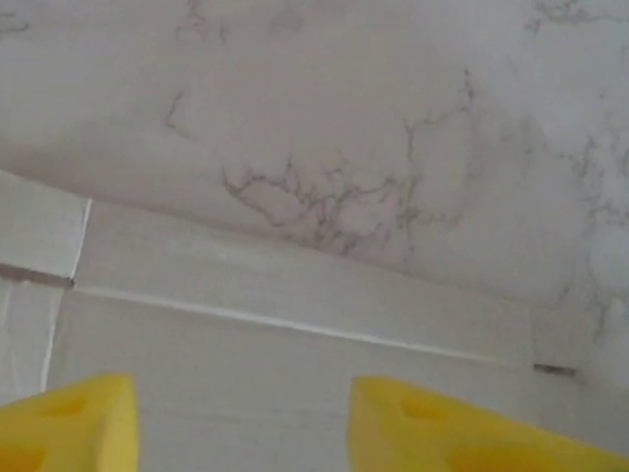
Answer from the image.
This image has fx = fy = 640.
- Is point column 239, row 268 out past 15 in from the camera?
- nope
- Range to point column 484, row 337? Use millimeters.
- around 267 mm
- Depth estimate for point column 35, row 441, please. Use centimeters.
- around 6.9 cm
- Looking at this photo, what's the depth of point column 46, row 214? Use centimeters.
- around 17.2 cm
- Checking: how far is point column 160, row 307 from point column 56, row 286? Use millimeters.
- around 32 mm
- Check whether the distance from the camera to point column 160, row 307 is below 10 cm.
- nope
